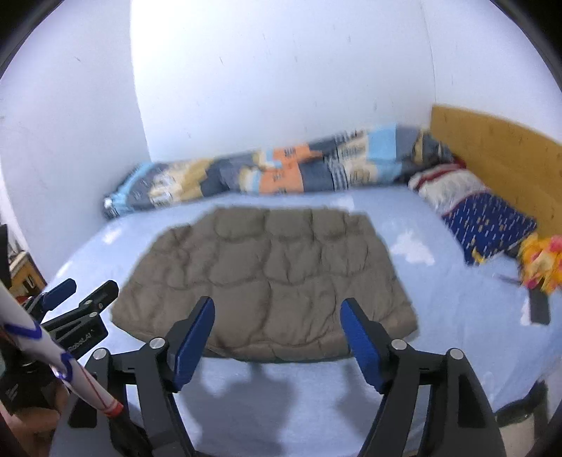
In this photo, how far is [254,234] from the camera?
0.401 m

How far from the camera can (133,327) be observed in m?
0.302

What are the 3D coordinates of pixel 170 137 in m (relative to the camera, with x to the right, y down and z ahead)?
(-0.720, -0.710, 1.199)

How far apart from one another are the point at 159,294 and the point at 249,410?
245 millimetres

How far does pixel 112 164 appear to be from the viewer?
3.027 feet

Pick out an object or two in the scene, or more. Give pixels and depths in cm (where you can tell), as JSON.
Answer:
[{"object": "rolled patterned quilt", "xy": [281, 172], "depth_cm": 83.1}, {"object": "white sleeve", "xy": [53, 352]}, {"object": "brown quilted jacket", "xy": [274, 267], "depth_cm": 34.5}, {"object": "light blue bed sheet", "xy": [457, 316]}, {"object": "wooden headboard", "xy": [492, 148]}, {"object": "yellow-orange cloth", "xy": [541, 264]}]

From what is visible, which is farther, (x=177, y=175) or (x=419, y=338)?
(x=177, y=175)

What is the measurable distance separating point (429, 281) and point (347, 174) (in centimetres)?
53.3

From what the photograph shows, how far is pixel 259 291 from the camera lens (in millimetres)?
315

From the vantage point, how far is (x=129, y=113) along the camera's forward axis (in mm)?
975

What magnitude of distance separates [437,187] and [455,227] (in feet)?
0.782

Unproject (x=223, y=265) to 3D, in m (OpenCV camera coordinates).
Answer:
(-0.092, 0.040, 0.359)

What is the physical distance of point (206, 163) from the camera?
0.983 m

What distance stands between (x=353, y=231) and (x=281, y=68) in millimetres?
1094

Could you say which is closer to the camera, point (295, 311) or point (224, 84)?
point (295, 311)

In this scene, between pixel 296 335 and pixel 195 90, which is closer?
pixel 296 335

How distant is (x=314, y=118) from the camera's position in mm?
1094

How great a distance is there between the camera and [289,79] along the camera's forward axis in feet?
3.161
